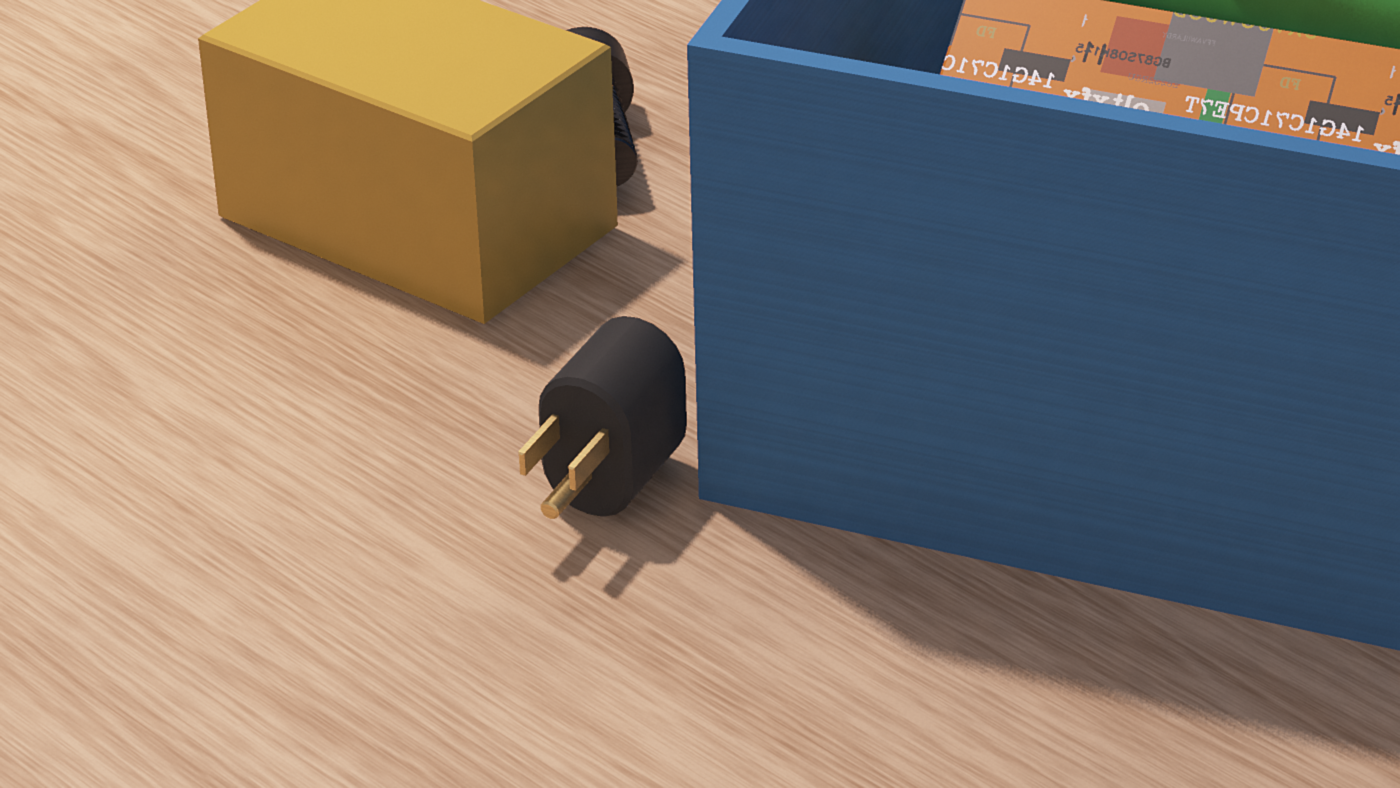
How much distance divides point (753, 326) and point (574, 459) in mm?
49

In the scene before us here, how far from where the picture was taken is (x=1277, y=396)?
0.754m

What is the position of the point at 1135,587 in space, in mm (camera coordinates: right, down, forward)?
(96, 43, 796)

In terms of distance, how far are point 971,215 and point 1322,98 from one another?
9.9 cm

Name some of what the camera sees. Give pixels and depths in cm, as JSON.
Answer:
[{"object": "block", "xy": [414, 141], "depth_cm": 87.0}]

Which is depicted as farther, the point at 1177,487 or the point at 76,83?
the point at 76,83

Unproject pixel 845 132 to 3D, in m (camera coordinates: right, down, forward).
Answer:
(0.031, -0.055, 0.757)

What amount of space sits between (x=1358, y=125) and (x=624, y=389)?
174 millimetres

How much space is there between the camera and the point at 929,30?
91.5 cm

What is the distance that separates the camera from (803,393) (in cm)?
80.0

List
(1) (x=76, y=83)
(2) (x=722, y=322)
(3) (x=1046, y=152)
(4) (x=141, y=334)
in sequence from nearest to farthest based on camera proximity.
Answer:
(3) (x=1046, y=152) < (2) (x=722, y=322) < (4) (x=141, y=334) < (1) (x=76, y=83)

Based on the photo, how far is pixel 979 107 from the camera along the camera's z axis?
74.1 cm

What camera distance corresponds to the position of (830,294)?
782 millimetres

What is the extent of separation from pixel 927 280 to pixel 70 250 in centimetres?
25.8

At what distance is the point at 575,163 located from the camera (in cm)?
89.7

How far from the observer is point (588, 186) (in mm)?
905

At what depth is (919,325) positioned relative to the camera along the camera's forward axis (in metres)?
0.778

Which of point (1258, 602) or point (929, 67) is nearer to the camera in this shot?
point (1258, 602)
